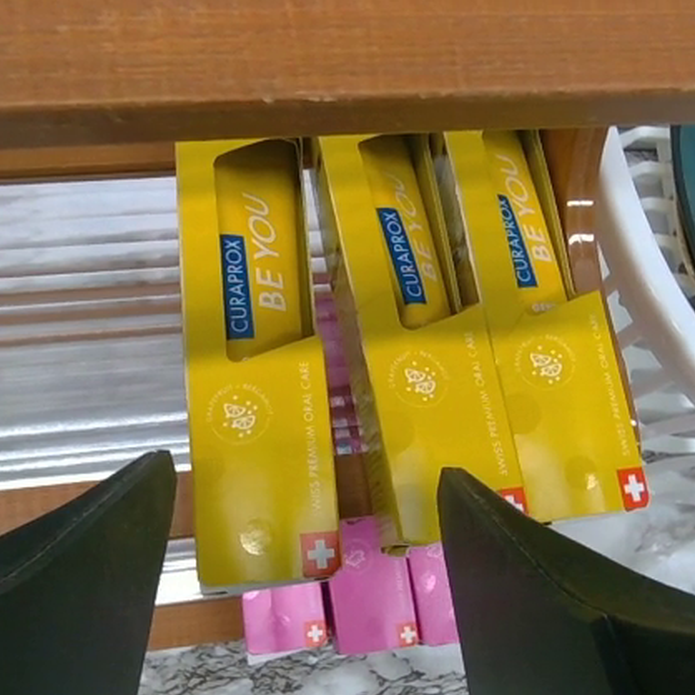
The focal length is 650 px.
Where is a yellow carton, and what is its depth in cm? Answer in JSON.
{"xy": [261, 444], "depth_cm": 16.4}
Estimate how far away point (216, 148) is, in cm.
18.4
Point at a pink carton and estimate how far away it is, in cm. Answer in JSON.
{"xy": [373, 602], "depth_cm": 28.8}
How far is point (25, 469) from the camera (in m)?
0.34
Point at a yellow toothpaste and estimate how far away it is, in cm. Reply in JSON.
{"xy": [258, 177], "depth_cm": 18.7}
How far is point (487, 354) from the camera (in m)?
0.18
